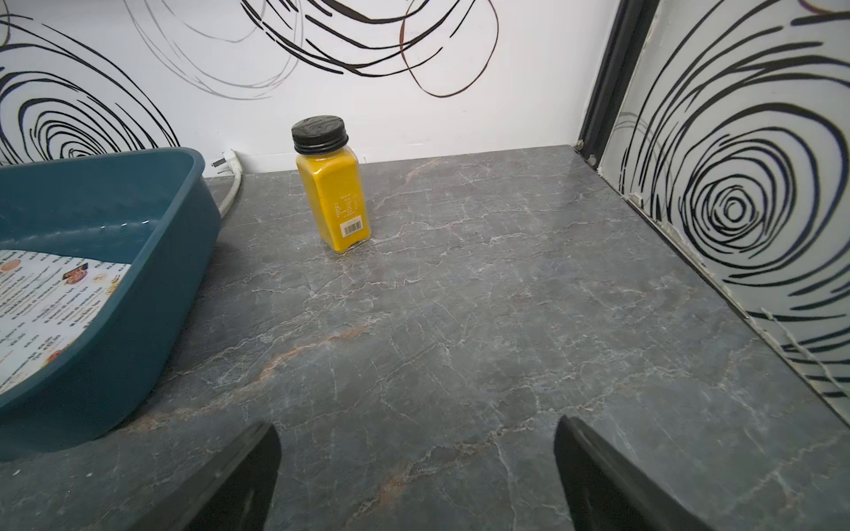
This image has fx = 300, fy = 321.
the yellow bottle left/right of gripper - left
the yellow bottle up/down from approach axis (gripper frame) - up by 0.051 m
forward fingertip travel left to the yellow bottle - 0.182 m
